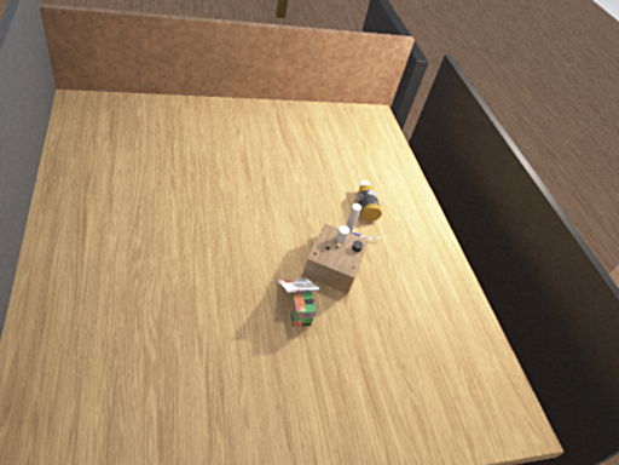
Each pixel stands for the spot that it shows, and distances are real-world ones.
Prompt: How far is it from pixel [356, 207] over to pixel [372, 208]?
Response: About 7.7 cm

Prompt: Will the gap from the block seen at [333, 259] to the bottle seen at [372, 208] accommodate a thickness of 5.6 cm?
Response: Yes

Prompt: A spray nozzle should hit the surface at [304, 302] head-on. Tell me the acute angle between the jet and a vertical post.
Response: About 0 deg

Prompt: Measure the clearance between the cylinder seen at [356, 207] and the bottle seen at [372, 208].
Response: About 3.7 cm

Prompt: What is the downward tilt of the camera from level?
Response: About 46 deg

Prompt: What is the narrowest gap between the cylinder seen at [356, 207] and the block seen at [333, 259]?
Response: About 6.1 cm

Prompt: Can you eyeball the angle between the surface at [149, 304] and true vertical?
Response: About 90 deg

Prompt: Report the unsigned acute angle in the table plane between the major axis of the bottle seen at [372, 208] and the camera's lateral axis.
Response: About 83 deg

